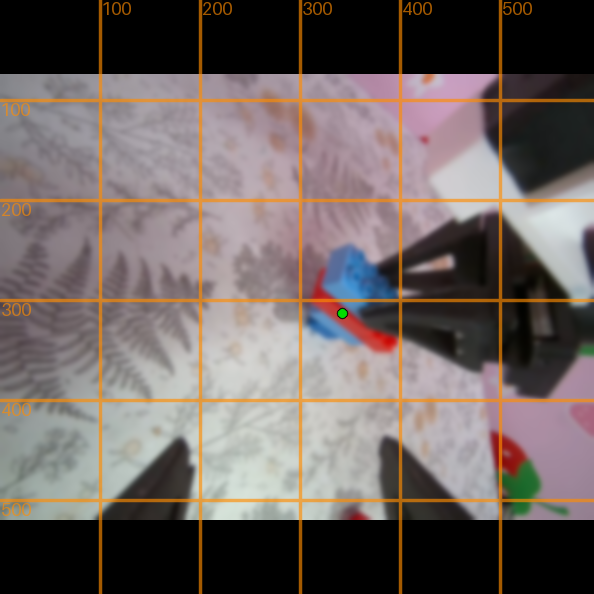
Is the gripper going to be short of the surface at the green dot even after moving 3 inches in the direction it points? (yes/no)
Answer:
yes
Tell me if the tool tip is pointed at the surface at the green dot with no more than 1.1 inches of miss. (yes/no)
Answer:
no
